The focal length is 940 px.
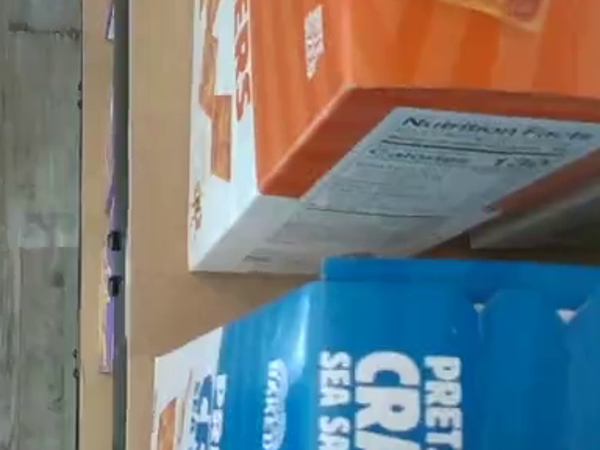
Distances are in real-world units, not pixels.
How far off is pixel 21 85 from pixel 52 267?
0.218 m

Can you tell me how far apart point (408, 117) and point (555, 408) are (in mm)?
60

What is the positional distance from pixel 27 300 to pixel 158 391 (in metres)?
0.742

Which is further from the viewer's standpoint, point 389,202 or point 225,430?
point 389,202

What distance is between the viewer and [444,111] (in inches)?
7.06

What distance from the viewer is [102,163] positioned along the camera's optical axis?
3.341ft

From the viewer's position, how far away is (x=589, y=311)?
16.5 cm

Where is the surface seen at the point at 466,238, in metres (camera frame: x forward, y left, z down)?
(0.401, -0.070, 0.006)

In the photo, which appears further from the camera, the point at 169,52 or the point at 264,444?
the point at 169,52

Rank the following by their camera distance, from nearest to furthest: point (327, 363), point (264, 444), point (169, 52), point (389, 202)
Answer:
1. point (327, 363)
2. point (264, 444)
3. point (389, 202)
4. point (169, 52)

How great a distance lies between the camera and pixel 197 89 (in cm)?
35.1

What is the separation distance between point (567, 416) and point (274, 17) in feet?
0.379

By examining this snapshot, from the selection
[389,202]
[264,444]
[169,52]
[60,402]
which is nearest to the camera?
[264,444]

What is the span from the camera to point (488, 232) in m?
0.381

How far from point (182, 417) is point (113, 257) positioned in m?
0.157

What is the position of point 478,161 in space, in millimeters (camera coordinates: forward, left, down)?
(210, -39, -14)

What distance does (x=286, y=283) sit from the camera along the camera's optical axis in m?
0.369

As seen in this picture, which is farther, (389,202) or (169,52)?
(169,52)

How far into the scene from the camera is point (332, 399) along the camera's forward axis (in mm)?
152

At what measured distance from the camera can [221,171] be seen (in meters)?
0.294

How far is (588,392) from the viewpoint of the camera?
161mm

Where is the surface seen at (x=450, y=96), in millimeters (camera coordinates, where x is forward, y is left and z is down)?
(173, -27, -24)

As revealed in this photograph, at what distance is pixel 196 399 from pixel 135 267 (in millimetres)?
116
